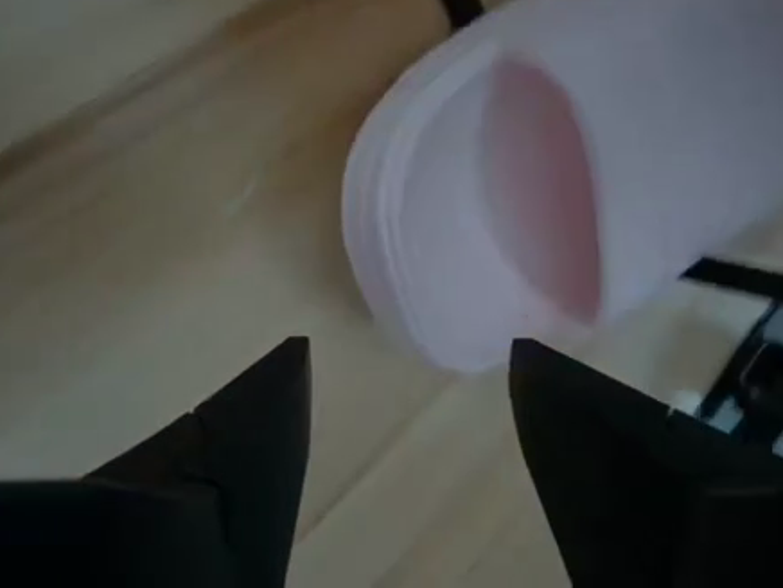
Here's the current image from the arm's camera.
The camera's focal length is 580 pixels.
> The soft pink slide at x=589, y=141: how far in front of the fingers, along the direction the hand points?
approximately 4.0 cm
> how much to move the arm left or right and up or down so it lines up with the soft pink slide at x=589, y=141
4.3 cm right, then 3.8 cm up
